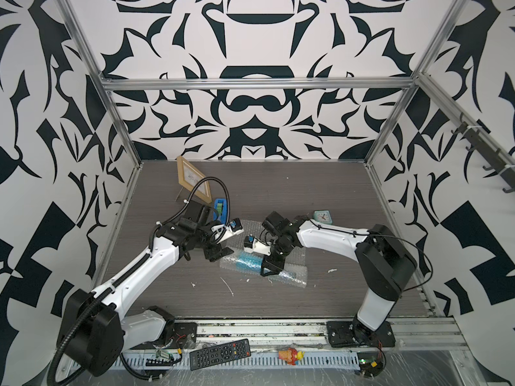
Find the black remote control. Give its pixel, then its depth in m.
(228, 351), 0.717 m
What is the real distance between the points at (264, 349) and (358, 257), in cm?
45.9
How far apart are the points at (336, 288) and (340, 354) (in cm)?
19.4
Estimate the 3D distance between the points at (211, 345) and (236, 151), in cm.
81.8
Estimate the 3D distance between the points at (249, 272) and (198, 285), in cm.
18.2
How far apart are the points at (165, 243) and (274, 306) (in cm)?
46.7
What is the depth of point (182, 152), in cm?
123.2
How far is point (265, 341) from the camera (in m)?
0.748
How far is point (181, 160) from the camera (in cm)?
99.3
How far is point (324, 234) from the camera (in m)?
0.592
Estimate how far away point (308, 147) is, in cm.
122.3
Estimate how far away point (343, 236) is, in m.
0.553
